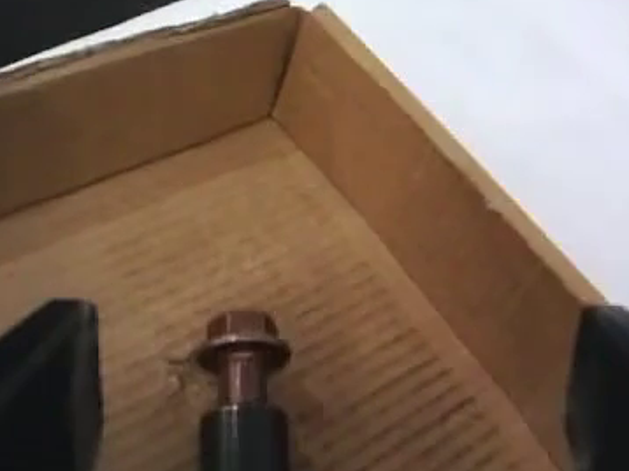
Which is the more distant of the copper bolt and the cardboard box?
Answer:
the cardboard box
